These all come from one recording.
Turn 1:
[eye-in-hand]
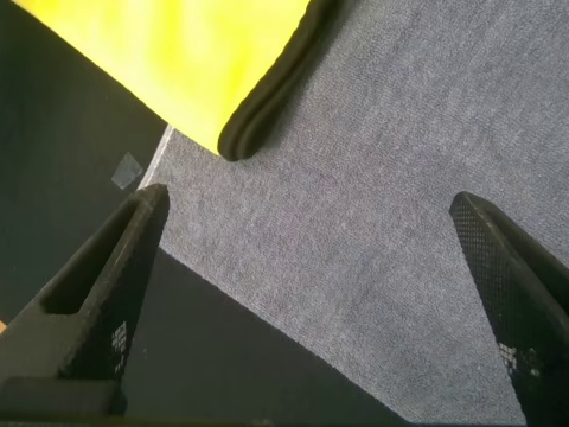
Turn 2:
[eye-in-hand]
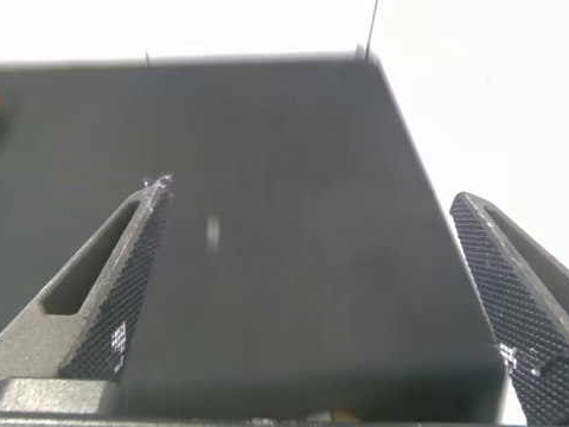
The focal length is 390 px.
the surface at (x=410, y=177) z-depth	54 centimeters
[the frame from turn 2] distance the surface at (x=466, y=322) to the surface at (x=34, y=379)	42 centimeters
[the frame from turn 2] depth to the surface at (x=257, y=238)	47 centimeters
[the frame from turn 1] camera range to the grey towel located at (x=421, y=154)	22 centimeters
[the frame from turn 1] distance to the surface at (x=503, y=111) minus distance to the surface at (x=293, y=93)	-3 centimeters
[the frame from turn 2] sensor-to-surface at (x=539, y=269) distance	10 centimeters
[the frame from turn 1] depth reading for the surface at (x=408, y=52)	22 centimeters
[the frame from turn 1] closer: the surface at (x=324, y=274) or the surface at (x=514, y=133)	the surface at (x=514, y=133)
